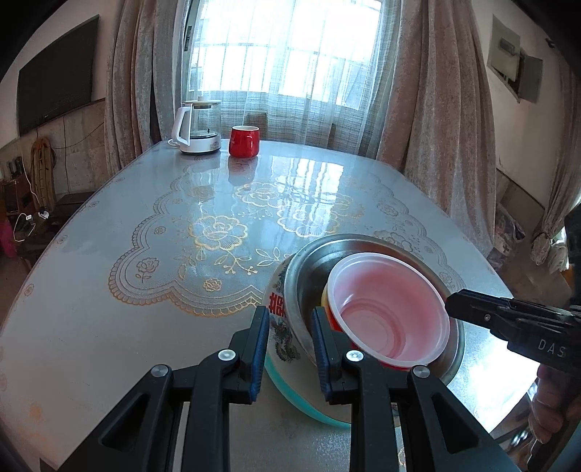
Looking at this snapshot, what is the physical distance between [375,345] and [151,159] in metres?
0.711

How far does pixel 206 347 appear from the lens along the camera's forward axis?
187 millimetres

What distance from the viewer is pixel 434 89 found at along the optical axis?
629mm

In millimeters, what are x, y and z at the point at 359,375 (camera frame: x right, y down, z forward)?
(25, 43, 68)

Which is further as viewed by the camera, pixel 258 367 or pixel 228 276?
pixel 228 276

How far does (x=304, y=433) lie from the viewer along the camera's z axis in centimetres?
14.0

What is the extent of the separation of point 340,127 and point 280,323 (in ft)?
3.711

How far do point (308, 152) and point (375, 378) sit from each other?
0.780 metres

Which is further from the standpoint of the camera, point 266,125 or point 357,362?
point 266,125

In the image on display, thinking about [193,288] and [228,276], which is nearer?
[193,288]

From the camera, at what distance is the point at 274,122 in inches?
38.07

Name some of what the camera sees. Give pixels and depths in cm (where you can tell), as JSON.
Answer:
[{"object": "steel bowl", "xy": [312, 268], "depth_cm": 19.3}, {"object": "pink plastic bowl", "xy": [388, 312], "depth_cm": 20.7}, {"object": "table", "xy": [109, 326], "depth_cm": 17.3}, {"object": "teal plate", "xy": [308, 406]}, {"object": "patterned bowl", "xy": [279, 326], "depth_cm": 16.5}]

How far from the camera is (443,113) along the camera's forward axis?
0.691 meters

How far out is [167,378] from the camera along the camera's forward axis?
6.1cm

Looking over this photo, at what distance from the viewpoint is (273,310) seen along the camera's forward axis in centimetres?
17.4

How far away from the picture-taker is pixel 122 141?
82.8cm

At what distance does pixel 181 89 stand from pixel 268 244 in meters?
1.014

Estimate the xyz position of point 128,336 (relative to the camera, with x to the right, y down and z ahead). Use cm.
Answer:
(-16.4, 8.5, 17.2)
